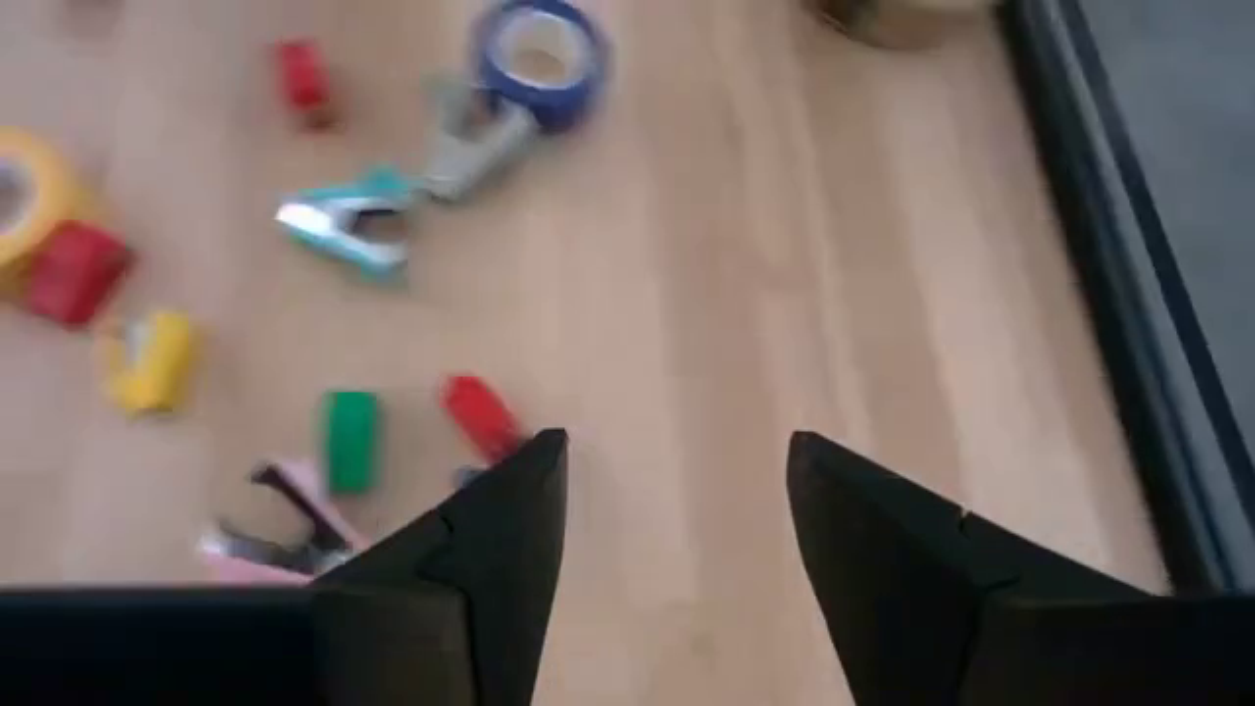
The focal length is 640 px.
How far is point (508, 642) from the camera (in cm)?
7.0
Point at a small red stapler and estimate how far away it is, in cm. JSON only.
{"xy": [477, 414], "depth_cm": 24.3}
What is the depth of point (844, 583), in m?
0.086
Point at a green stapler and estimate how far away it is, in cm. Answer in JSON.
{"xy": [351, 440], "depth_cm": 23.7}
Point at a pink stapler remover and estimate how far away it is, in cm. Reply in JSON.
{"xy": [295, 557], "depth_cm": 23.1}
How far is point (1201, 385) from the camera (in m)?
0.330
